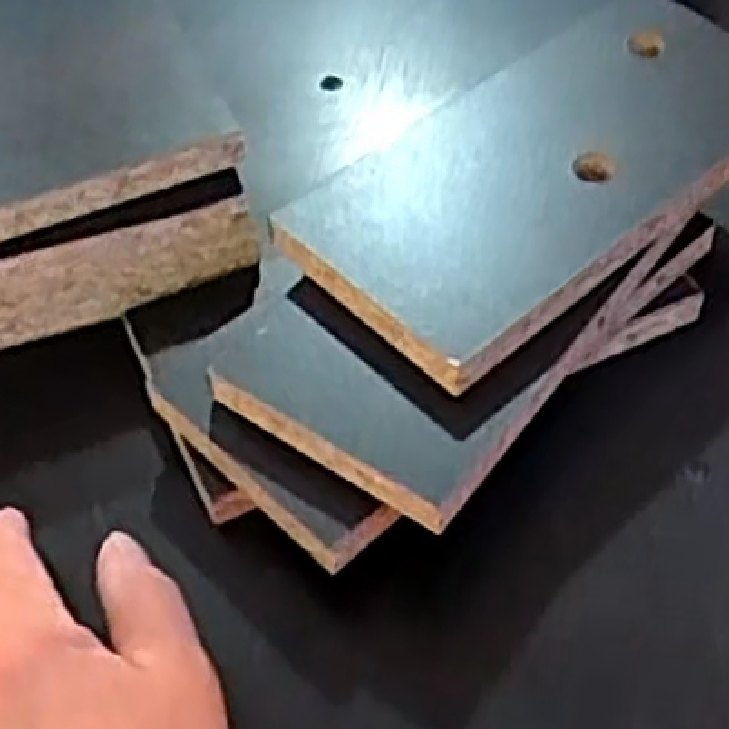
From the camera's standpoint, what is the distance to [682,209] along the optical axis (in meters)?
0.42

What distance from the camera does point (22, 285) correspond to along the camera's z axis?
17.19 inches

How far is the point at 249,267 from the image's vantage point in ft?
1.50

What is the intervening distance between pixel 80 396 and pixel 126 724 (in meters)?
0.14

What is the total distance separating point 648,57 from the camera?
17.97 inches

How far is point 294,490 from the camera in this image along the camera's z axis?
382 millimetres

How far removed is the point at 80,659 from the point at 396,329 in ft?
0.43

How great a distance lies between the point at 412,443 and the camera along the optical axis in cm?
37.0

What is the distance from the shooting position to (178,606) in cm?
36.6

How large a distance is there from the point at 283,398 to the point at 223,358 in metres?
0.03

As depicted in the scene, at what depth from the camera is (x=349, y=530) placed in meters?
0.37

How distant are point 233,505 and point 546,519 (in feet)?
0.37

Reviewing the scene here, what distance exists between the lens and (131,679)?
0.33 metres

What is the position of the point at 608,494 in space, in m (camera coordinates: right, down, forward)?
(0.090, 0.048, 0.447)

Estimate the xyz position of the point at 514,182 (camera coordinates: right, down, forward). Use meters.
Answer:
(0.052, -0.063, 0.418)

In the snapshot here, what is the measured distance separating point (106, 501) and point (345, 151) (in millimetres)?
191

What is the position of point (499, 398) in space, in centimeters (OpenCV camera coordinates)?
(4.2, 1.0, 37.5)
